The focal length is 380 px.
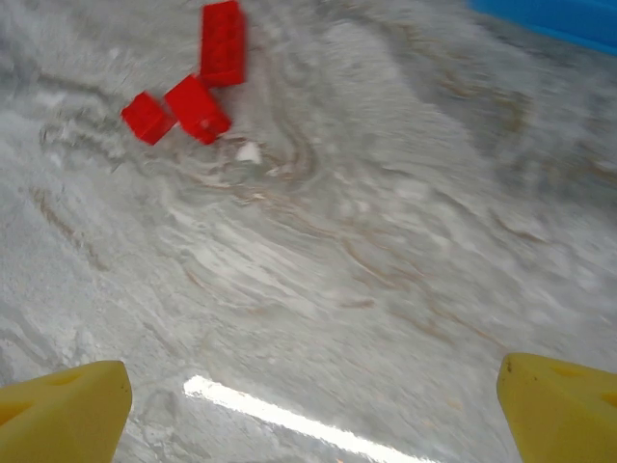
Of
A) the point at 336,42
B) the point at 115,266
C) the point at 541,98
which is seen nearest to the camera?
the point at 541,98

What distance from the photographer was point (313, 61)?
0.999ft

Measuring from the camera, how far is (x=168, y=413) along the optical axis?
0.302 meters

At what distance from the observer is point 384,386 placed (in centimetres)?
26.4

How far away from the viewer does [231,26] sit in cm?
30.1

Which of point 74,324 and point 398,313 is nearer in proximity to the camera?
point 398,313

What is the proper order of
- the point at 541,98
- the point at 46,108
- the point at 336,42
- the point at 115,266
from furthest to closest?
the point at 46,108, the point at 115,266, the point at 336,42, the point at 541,98

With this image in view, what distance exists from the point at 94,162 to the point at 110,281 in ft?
0.368

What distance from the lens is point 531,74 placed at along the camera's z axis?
26.2 centimetres

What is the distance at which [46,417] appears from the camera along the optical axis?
66 millimetres

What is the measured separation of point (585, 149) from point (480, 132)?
67 millimetres

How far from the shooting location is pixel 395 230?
0.898ft

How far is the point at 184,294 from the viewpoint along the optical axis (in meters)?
0.310

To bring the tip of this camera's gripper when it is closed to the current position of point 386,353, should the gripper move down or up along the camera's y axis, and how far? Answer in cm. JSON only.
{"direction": "down", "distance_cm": 5.1}

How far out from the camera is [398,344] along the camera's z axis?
10.41 inches

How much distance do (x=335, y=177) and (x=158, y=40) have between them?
0.216 metres

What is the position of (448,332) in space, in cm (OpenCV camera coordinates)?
(9.5, 6.9, 25.7)

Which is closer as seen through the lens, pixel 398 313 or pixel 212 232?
pixel 398 313

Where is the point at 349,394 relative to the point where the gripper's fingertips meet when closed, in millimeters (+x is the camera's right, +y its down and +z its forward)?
(27, 81, 176)

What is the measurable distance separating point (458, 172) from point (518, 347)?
0.125 metres

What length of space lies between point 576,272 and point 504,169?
8.2 cm

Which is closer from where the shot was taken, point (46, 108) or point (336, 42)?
point (336, 42)

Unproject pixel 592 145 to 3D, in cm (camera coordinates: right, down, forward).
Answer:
(18.8, -5.8, 24.8)

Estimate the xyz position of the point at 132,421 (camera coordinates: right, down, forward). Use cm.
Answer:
(-14.7, 15.7, 30.9)

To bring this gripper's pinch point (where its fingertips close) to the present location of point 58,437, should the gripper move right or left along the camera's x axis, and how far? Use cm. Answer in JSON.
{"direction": "left", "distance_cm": 4.8}

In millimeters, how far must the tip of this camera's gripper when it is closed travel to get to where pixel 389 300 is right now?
185

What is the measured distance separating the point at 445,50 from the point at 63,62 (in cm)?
36.0
